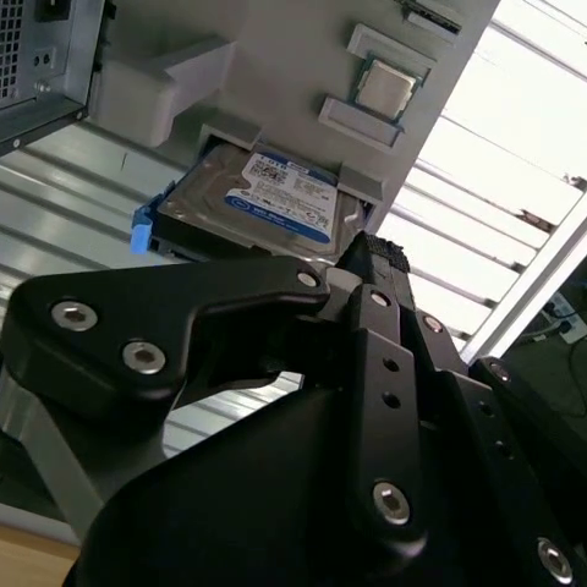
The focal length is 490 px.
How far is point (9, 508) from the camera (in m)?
0.899
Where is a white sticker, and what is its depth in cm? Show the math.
Position in the image: (291, 196)
Opposite edges: (244, 176), (334, 214)
Apparent size = sqrt((334 - 244)^2 + (214 - 176)^2) = 98 px
Real size ≈ 5.7 cm
Distance from the camera = focal length * real size / apparent size = 490 * 5.7 / 98 = 28.5 cm
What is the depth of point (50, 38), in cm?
28.9
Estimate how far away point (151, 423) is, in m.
0.072
